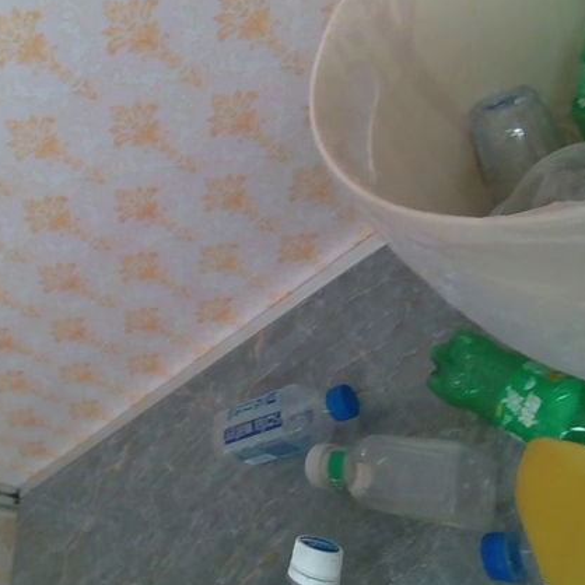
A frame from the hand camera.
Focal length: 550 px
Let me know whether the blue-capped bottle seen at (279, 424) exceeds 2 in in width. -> yes
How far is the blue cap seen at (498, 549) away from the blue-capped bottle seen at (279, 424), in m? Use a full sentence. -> The actual distance between the blue cap seen at (498, 549) and the blue-capped bottle seen at (279, 424) is close to 0.22 m.
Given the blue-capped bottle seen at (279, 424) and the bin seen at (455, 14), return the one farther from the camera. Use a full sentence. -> Between the bin seen at (455, 14) and the blue-capped bottle seen at (279, 424), the one that lies farther from the camera is the blue-capped bottle.
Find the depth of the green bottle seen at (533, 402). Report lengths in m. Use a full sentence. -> The camera sees the green bottle seen at (533, 402) at a depth of 0.38 m.
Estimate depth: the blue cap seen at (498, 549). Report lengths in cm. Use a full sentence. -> The depth of the blue cap seen at (498, 549) is 37 cm.
